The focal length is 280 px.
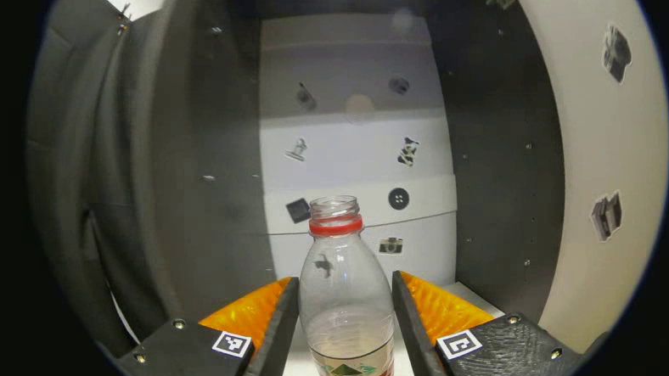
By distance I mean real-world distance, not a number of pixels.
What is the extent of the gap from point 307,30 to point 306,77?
11.3 centimetres

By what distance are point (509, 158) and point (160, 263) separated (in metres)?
0.401

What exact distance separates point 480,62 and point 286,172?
0.373 meters

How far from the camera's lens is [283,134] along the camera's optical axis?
0.453 meters

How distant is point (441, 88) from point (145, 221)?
511 millimetres

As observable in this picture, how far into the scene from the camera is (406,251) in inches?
19.20

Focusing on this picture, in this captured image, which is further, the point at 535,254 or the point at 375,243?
the point at 375,243

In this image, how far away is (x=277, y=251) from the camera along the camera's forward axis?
46.8cm

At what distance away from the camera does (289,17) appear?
41.0 cm

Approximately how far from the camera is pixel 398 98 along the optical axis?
1.502 feet

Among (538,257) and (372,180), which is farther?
(372,180)

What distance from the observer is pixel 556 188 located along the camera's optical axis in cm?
21.9

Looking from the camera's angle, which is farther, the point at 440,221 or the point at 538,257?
the point at 440,221

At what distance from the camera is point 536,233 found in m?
0.258

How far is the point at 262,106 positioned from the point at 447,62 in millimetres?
347

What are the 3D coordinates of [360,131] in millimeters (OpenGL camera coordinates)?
(45, 110, -461)

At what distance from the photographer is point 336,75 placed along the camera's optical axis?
0.448m

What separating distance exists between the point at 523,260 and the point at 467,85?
0.311 m

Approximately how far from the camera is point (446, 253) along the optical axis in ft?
1.614

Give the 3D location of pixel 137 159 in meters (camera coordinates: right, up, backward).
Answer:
(-0.148, 0.016, -0.162)

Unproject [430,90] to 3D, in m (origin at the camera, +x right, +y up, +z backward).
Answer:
(0.183, 0.204, -0.455)
